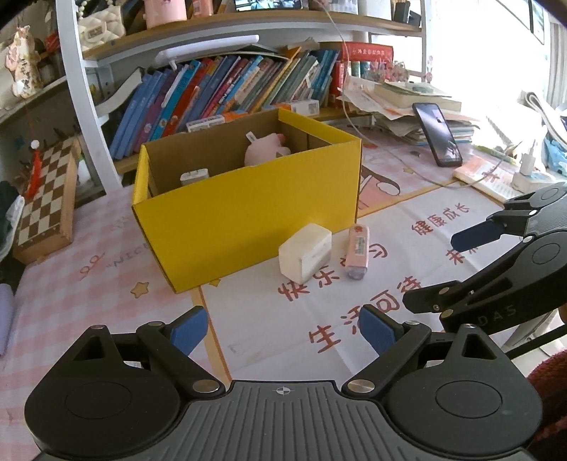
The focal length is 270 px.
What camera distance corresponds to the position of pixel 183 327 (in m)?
0.10

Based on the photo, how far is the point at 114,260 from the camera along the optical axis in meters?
0.33

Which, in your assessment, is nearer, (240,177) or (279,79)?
(240,177)

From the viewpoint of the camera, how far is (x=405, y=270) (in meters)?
0.27

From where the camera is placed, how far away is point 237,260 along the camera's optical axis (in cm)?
28.3

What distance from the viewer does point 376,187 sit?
16.22 inches

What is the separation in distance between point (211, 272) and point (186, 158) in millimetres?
215

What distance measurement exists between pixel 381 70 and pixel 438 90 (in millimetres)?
191

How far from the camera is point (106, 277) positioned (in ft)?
0.99

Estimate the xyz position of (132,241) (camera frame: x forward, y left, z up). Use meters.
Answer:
(0.355, 0.232, 0.006)

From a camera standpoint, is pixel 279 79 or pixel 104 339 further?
pixel 279 79

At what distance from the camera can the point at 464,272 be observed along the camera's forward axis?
26.0 cm

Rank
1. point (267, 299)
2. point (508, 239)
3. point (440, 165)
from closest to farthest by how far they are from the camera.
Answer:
point (267, 299), point (508, 239), point (440, 165)

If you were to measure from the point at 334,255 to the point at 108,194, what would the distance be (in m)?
0.51

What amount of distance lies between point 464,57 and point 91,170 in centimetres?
108.7

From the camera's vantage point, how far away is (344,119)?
65.9cm

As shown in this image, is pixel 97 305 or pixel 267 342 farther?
pixel 97 305

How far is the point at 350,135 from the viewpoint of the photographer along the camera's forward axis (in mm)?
272

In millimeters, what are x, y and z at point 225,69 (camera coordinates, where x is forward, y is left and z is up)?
(524, 141, 421)

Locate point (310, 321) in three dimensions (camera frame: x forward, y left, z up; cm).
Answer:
(24.0, -2.4, -7.1)

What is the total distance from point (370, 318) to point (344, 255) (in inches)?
7.22

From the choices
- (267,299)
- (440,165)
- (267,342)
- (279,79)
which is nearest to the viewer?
(267,342)

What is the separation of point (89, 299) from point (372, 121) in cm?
75.0
